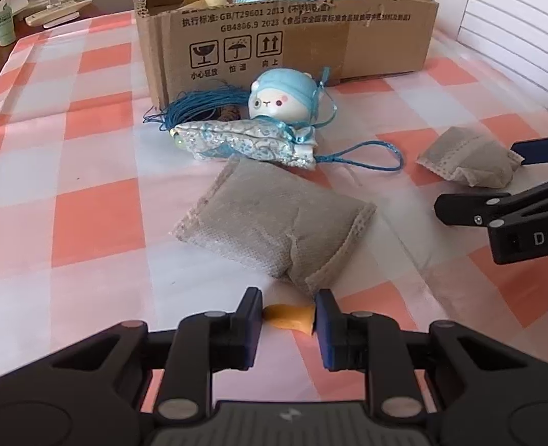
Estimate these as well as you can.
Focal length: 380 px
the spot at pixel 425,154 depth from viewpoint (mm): 225
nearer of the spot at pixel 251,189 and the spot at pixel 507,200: spot at pixel 507,200
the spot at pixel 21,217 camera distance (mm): 195
